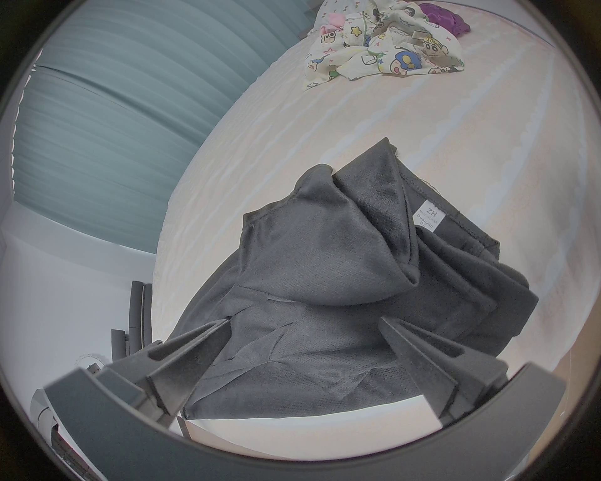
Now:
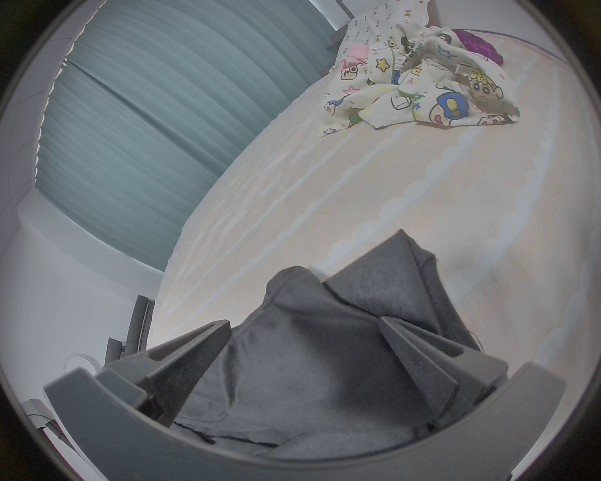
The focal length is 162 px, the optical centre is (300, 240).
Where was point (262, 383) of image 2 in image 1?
[280, 254]
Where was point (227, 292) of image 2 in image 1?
[235, 220]
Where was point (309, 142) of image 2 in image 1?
[295, 95]
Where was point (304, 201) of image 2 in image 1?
[296, 135]
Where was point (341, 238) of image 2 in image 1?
[328, 150]
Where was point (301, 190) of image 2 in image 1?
[293, 129]
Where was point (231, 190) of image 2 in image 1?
[220, 149]
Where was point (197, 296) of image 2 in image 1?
[202, 240]
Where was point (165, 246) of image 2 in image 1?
[152, 227]
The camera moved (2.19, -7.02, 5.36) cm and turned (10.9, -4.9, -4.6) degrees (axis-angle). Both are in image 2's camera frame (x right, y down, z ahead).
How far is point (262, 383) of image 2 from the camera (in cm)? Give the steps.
Same point in image 1: (280, 254)
Lens distortion: too large to triangulate
Depth by eye ~ 10.0 cm
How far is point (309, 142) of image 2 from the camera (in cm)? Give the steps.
Same point in image 1: (295, 95)
Lens distortion: too large to triangulate
Depth by eye ~ 30.0 cm
